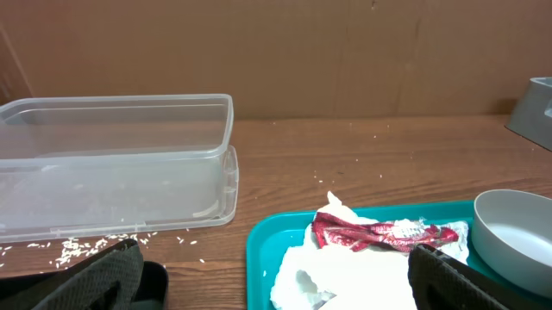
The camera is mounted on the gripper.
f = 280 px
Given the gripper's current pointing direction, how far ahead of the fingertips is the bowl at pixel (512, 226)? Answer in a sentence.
Looking down the gripper's axis, the fingertips are behind the bowl at pixel (512, 226) by 7.3 in.

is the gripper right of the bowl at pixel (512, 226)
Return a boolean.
False

